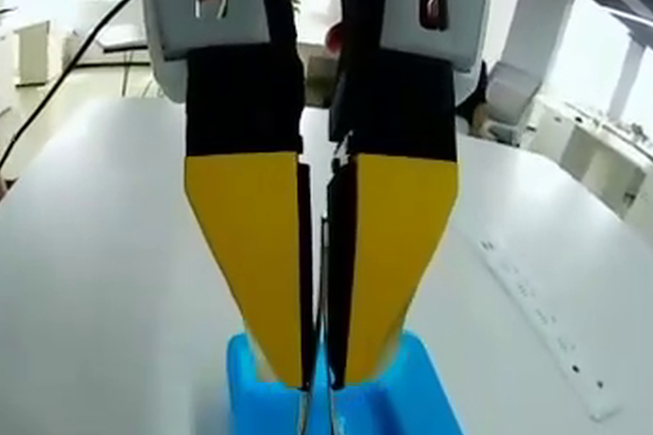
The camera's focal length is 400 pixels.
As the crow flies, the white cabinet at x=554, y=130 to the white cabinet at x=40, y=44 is 4.76 m.
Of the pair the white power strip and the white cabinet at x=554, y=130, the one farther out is the white cabinet.
